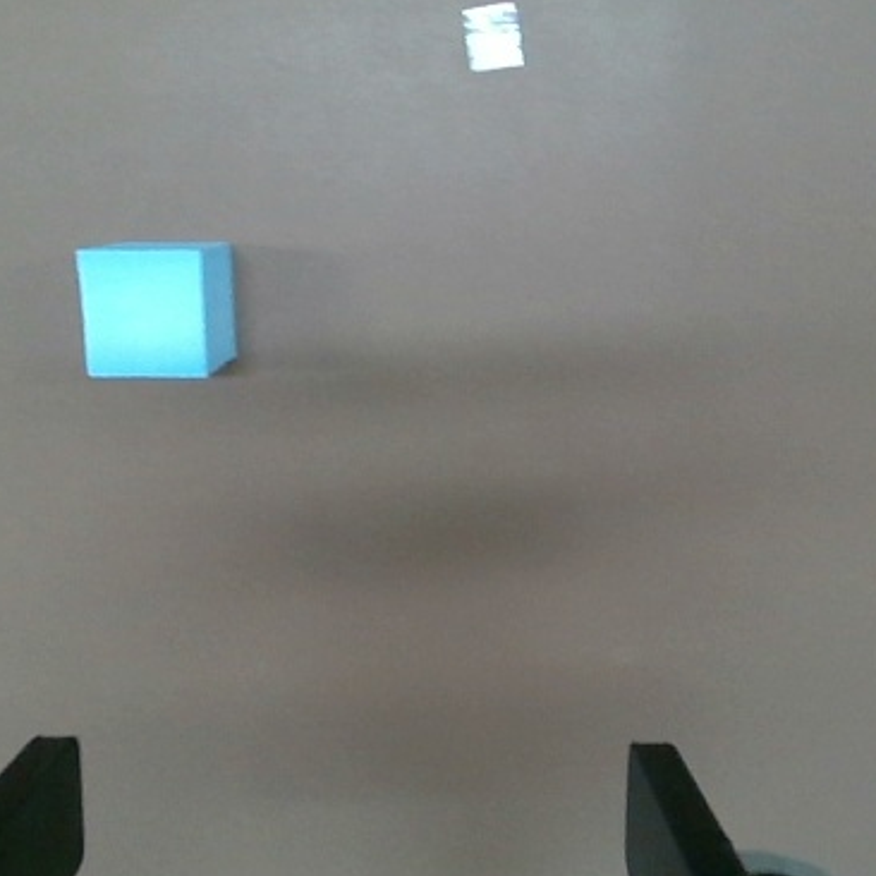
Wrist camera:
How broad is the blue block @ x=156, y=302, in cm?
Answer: 7.3 cm or so.
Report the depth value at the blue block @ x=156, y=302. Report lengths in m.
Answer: Estimated at 0.435 m.
